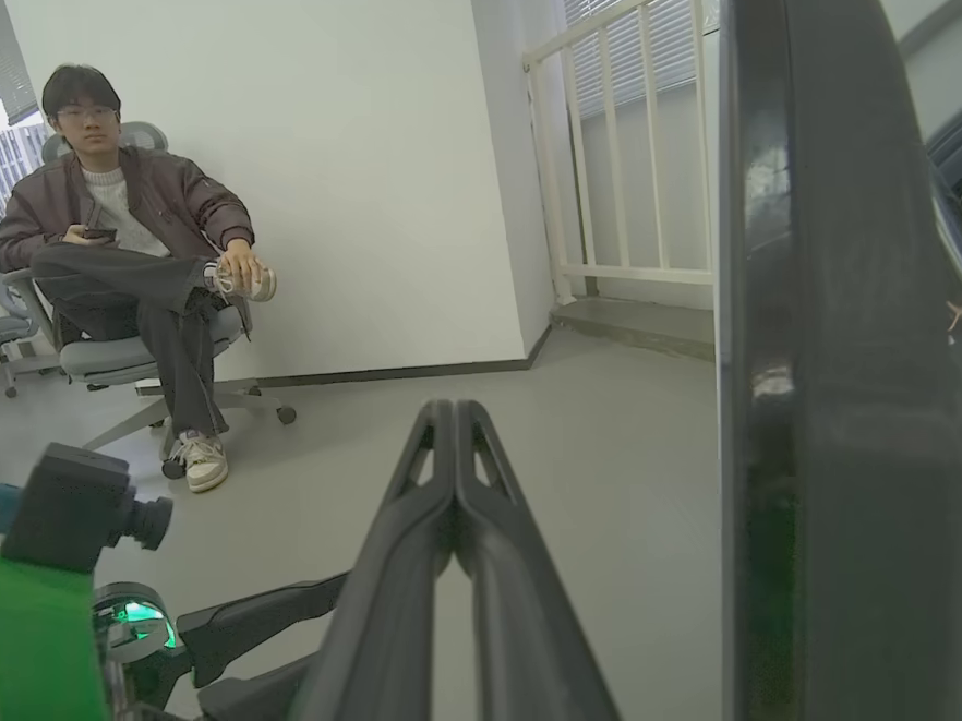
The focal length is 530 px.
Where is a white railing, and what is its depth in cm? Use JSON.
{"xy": [561, 146], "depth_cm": 205.0}
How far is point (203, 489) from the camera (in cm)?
146.8
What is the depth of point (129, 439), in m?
1.927
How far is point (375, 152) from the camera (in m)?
1.652
